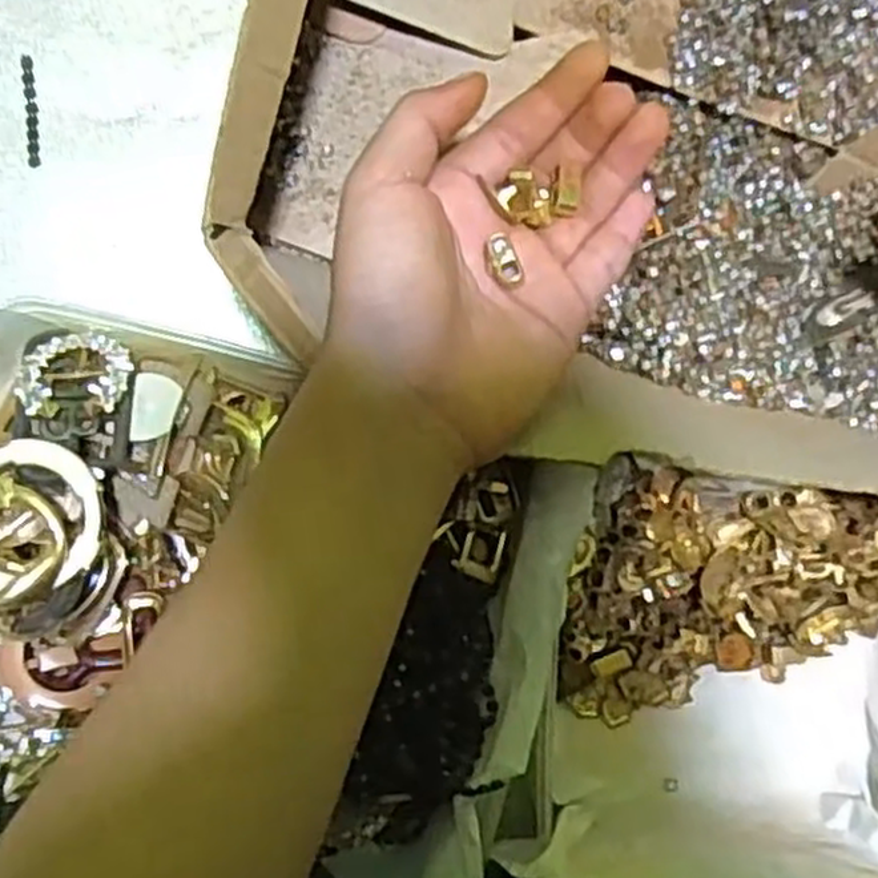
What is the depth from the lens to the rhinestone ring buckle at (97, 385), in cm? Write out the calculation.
Opposite edges: (17, 372), (133, 372)
True span across the view: about 3.8 cm
Apparent span = 133 - 17 = 116 px
Focal length: about 980 px
Depth = focal length * true span / apparent span = 980 * 3.8 / 116 = 32.1 cm
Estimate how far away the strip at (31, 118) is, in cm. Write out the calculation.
Opposite edges: (26, 54), (36, 168)
True span across the view: about 4.4 cm
Apparent span = sqrt((36 - 26)^2 + (168 - 54)^2) = 114 px
Depth = focal length * true span / apparent span = 980 * 4.4 / 114 = 37.8 cm
